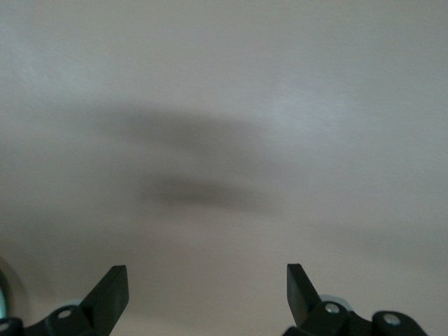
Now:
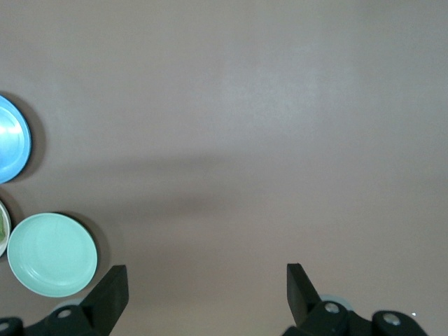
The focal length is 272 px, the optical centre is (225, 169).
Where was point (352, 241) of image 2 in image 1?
out of view
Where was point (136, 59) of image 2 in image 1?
[129, 33]
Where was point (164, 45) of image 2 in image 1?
[184, 21]
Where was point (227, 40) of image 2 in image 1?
[297, 40]
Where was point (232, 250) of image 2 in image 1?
out of view
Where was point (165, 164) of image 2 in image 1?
[139, 216]
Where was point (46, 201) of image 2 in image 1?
out of view
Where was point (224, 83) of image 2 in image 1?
[270, 113]
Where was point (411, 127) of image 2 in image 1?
out of view
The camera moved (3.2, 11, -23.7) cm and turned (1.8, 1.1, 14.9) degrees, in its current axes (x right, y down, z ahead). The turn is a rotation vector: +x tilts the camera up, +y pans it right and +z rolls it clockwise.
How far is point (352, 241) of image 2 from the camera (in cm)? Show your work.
Same point in image 1: out of view, so can't triangulate
Depth by eye ≈ 60.5 cm
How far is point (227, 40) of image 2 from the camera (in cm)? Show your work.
Same point in image 1: (297, 40)
Lens distortion: small
With the camera's turn undone = (297, 40) rotated by (-1.8, -1.1, -14.9) degrees = (257, 38)
Shift in x = 257 - 227 = 30 px
Pixels from centre = 257 - 225 = 32 px
Depth = (focal length · move right - pixels from centre · move ahead) / shift = (272 · 3.2 - 32 · (-23.7)) / 30 = (870.4 - (-758.4)) / 30 = 1628.8 / 30 = 54.3 cm
